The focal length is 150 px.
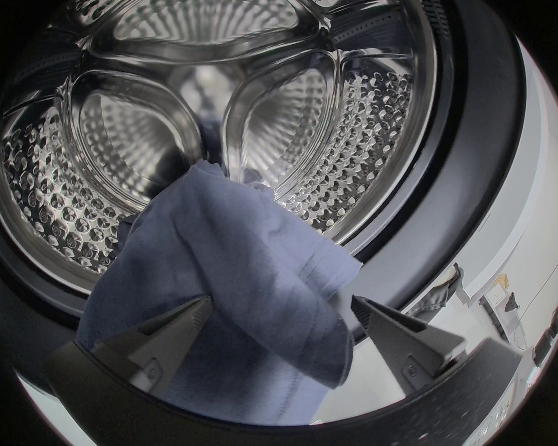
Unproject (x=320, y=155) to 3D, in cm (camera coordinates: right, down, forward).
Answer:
(9.4, -15.1, 31.1)

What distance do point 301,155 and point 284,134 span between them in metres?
0.067

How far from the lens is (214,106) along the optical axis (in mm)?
168

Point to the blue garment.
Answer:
(233, 279)

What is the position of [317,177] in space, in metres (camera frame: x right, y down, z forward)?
(0.083, -0.098, 0.311)

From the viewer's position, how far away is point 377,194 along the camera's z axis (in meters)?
0.116

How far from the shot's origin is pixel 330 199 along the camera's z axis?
273mm

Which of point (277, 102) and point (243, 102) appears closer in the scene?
point (243, 102)

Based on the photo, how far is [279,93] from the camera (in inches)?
8.20

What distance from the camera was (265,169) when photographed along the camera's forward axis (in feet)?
1.010

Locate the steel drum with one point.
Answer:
(146,134)

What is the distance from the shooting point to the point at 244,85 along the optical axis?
16.4cm

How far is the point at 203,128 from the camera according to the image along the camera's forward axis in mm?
183

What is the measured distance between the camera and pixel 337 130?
272 mm

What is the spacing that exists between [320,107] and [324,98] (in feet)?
0.072

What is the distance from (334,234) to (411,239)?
68 millimetres

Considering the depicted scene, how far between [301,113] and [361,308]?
1.115ft

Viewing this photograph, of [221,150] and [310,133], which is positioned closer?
[221,150]
